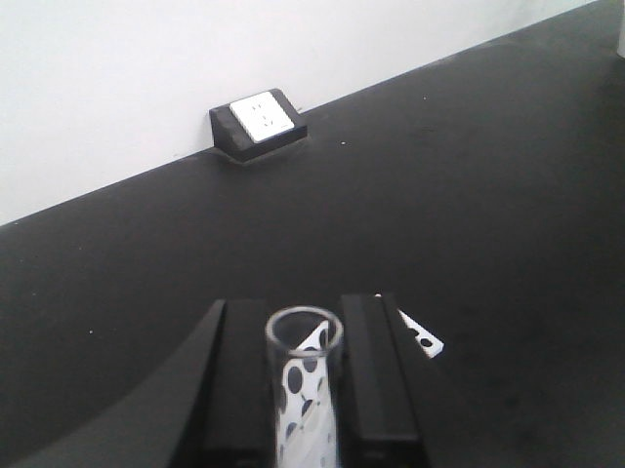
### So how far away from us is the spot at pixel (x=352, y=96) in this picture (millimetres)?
~1018 millimeters.

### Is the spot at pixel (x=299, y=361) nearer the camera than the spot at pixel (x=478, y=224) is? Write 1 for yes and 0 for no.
1

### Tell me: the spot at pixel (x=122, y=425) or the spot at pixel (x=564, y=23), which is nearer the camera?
The spot at pixel (x=122, y=425).

